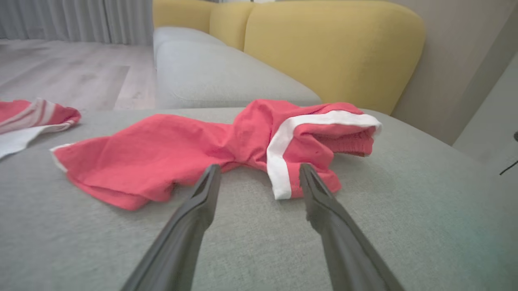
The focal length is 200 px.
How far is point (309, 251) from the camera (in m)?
0.173
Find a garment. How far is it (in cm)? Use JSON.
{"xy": [126, 166], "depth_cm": 20.2}
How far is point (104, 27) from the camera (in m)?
2.685
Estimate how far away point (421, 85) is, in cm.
75.7
